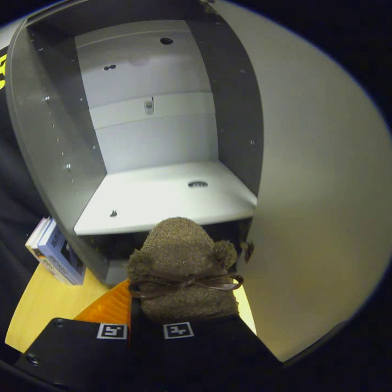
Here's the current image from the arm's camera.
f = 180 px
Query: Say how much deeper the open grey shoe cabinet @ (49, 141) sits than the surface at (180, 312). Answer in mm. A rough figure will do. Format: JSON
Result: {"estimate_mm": 129}
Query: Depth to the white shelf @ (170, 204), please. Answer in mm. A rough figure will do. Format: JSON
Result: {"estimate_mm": 322}
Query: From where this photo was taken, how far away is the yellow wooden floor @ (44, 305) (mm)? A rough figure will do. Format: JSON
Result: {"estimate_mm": 326}
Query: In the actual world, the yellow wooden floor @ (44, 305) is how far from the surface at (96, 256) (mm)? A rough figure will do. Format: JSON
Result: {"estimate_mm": 384}
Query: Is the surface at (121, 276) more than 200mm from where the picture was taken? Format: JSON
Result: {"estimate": true}
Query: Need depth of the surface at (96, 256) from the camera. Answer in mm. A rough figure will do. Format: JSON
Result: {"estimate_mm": 344}
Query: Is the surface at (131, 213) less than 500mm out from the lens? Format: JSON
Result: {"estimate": true}
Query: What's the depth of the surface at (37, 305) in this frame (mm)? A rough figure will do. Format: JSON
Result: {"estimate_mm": 316}
